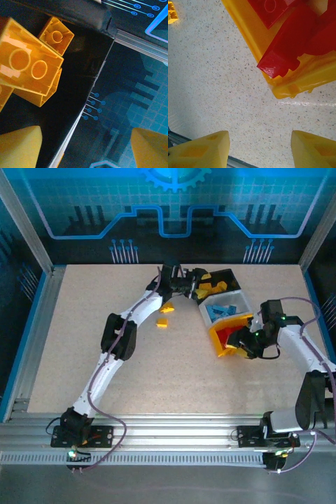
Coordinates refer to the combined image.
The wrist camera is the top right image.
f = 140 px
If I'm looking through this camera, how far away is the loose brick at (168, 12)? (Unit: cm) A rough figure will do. Approximately 27 cm.
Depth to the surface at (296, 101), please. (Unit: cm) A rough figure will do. Approximately 19 cm.
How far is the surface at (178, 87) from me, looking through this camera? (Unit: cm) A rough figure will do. Approximately 42 cm.
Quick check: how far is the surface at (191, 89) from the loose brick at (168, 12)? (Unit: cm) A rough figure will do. Approximately 18 cm.
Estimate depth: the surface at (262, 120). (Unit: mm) Approximately 243 mm.
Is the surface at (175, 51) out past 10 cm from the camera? Yes.
